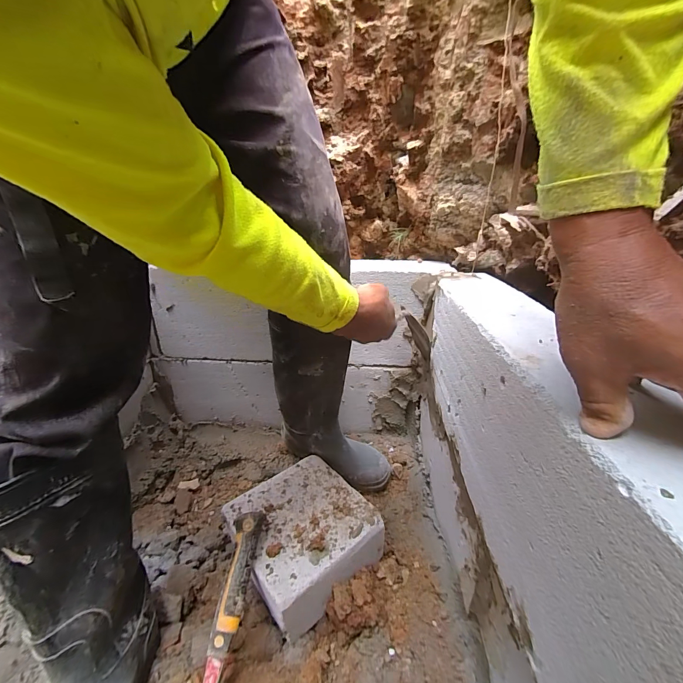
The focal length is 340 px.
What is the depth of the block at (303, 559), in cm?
55.1
